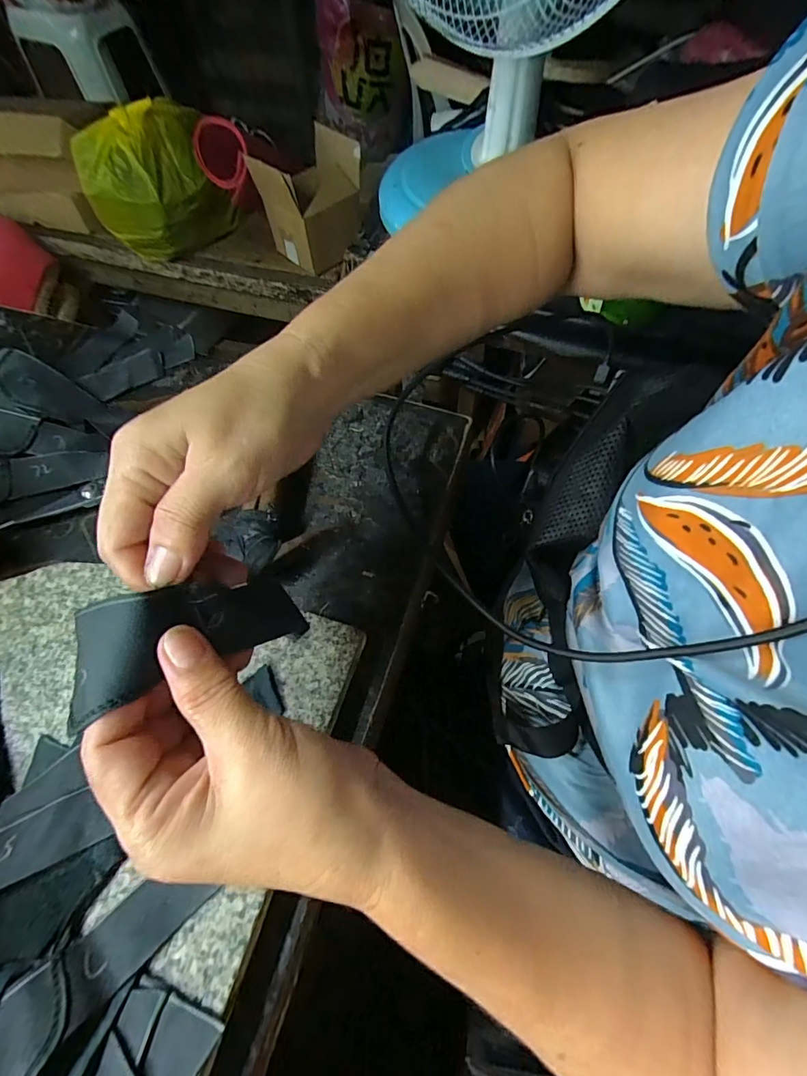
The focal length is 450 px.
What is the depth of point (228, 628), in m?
0.178
